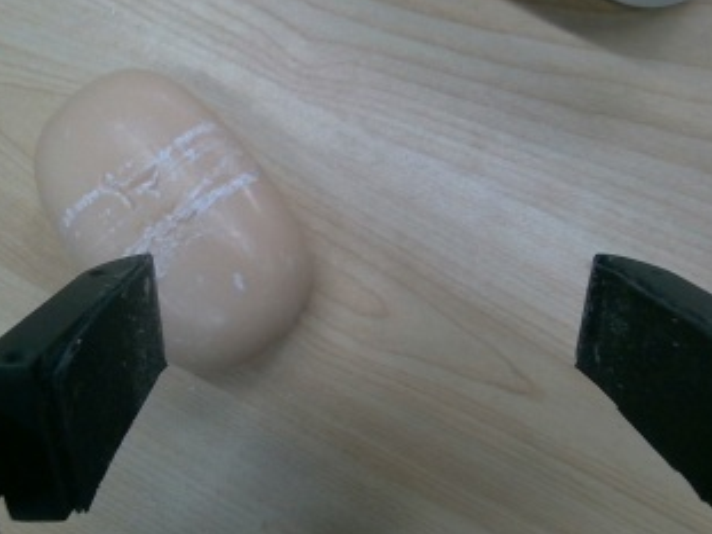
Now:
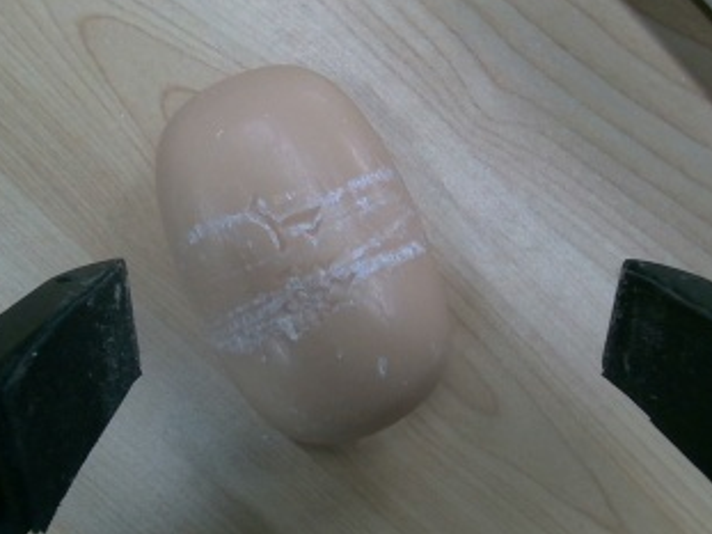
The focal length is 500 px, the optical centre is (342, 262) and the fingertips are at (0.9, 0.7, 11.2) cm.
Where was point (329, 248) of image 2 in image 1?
[170, 196]
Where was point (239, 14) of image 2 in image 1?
[89, 50]
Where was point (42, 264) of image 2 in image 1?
out of view
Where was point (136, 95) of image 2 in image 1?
[24, 136]
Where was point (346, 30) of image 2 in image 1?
[175, 35]
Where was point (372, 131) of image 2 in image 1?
[194, 100]
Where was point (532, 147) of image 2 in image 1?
[352, 79]
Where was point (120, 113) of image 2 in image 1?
[15, 154]
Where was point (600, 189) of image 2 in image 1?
[421, 94]
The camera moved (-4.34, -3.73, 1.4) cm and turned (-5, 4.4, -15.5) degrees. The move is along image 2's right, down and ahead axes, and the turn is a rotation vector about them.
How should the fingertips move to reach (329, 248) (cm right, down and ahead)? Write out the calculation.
In image 1: (170, 196)
Lens distortion: small
With the camera's turn undone = (170, 196) rotated by (5, -4.4, 15.5) degrees = (154, 98)
Parallax in x = 154 - 329 = -175 px
Pixels from centre = 154 - 342 = -188 px
Depth = (focal length · move right - pixels from centre · move ahead) / parallax = (500 · (-4.34) - (-188) · 1.4) / (-175) = (-2170 - (-263.2)) / (-175) = -1906.8 / (-175) = 10.9 cm
Right of the camera = (x - centre x) · depth / focal length = (329 - 342) · 10.9 / 500 = -0.3 cm
Down from the camera = (y - centre y) · depth / focal length = (248 - 262) · 10.9 / 500 = -0.3 cm
Offset = (right, down, depth) - fingertips = (-0.3, -0.3, 10.9) - (0.9, 0.7, 11.2) = (-1.2, -1.0, -0.3) cm
Would the fingertips close on that exact spot? maybe
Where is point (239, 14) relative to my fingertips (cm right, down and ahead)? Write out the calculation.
In image 1: (89, 50)
Lens distortion: small
With the camera's turn undone = (89, 50) rotated by (5, -4.4, 15.5) degrees = (104, -85)
Parallax in x = 104 - 239 = -135 px
Pixels from centre = 104 - 342 = -238 px
Depth = (focal length · move right - pixels from centre · move ahead) / parallax = (500 · (-4.34) - (-238) · 1.4) / (-135) = (-2170 - (-333.2)) / (-135) = -1836.8 / (-135) = 13.6 cm
Right of the camera = (x - centre x) · depth / focal length = (239 - 342) · 13.6 / 500 = -2.8 cm
Down from the camera = (y - centre y) · depth / focal length = (14 - 262) · 13.6 / 500 = -6.7 cm
Offset = (right, down, depth) - fingertips = (-2.8, -6.7, 13.6) - (0.9, 0.7, 11.2) = (-3.7, -7.4, 2.4) cm
Would the fingertips close on that exact spot? no
